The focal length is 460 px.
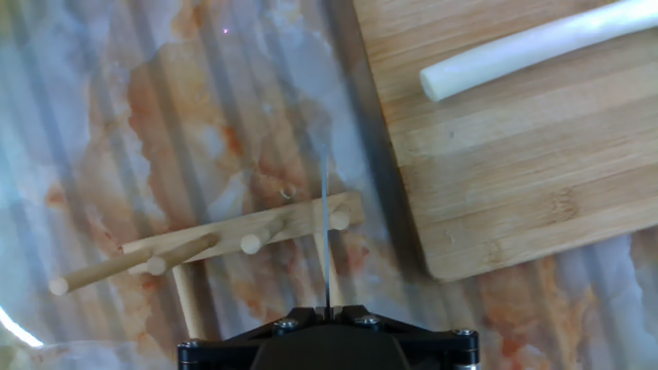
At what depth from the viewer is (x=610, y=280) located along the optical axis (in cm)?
31.1

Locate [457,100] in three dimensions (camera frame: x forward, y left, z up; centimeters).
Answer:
(29.1, -7.7, 5.7)

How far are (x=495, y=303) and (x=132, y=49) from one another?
297 mm

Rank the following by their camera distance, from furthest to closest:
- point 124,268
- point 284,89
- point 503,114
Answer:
1. point 284,89
2. point 503,114
3. point 124,268

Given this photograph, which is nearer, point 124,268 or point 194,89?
point 124,268

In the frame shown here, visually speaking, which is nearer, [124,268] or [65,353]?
[124,268]

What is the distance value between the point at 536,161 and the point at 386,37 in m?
0.12

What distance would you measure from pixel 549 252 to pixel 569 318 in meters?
0.06

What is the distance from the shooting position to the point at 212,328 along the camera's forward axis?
31.9cm

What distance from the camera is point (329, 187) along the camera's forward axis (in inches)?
12.34

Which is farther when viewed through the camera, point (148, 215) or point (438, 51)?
point (148, 215)

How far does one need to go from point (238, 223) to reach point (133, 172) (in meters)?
0.08

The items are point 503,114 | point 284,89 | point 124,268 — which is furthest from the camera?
point 284,89

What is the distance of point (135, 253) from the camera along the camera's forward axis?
0.951 feet

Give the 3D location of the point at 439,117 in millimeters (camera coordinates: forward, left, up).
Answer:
(292, -67, 46)

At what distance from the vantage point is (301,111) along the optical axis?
12.25 inches

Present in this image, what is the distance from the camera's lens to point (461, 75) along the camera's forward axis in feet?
0.89

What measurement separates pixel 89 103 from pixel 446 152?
0.24 m

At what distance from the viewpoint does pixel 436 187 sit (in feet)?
0.97

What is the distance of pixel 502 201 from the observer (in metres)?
0.29

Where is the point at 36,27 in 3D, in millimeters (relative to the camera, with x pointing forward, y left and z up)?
(313, 200, 111)

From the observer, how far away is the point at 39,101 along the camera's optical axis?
0.32 meters

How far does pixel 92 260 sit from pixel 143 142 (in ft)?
0.29
